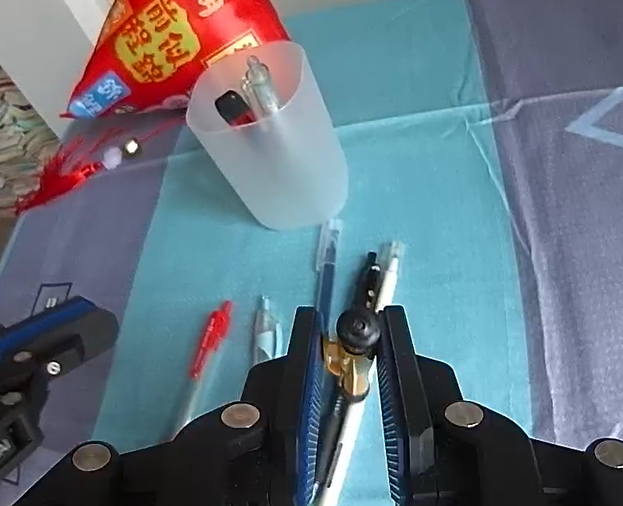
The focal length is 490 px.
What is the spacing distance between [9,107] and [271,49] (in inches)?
38.88

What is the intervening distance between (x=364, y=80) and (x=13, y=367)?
1.019 feet

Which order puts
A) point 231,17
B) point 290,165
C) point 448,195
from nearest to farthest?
point 290,165 < point 448,195 < point 231,17

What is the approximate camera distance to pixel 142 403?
0.905 ft

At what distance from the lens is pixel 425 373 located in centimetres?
9.5

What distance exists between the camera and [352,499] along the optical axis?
212mm

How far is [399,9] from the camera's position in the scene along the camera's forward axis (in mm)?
404

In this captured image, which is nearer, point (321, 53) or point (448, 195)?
point (448, 195)

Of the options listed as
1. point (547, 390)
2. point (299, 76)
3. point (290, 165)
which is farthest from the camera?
point (290, 165)

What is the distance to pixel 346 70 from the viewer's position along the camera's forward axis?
1.232ft

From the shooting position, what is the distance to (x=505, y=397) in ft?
0.700

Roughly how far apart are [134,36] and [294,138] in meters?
0.176

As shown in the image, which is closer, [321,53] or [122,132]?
[321,53]

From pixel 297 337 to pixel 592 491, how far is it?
6.9 cm

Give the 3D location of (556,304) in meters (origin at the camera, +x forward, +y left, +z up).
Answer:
(0.227, -0.123, -0.029)

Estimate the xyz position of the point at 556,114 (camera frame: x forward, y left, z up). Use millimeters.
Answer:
(283, -160, 87)

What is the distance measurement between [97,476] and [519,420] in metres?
0.193

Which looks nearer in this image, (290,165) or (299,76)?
(299,76)

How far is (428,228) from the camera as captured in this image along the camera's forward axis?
276 mm

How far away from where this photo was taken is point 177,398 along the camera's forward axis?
0.890 feet

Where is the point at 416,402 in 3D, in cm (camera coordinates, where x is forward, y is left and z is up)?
(8.5, -1.9, -2.8)

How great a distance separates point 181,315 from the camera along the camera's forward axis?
0.301 m

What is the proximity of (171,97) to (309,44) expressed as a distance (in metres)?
0.136
